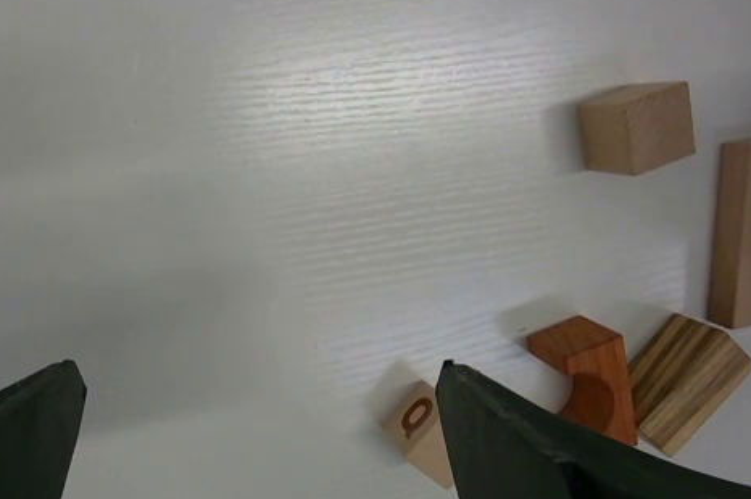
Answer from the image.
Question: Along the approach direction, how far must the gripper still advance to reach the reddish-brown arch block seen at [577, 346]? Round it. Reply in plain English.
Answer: Counting only the direction the gripper points, the reddish-brown arch block seen at [577, 346] is ahead of the jaw tips by 0.08 meters.

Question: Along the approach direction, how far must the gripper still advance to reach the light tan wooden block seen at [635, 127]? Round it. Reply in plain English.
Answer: Counting only the direction the gripper points, the light tan wooden block seen at [635, 127] is ahead of the jaw tips by 0.13 meters.

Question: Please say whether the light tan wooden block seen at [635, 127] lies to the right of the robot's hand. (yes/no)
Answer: yes

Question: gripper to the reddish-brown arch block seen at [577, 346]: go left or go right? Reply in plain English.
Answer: In the photo, the reddish-brown arch block seen at [577, 346] is found to the right of the gripper.

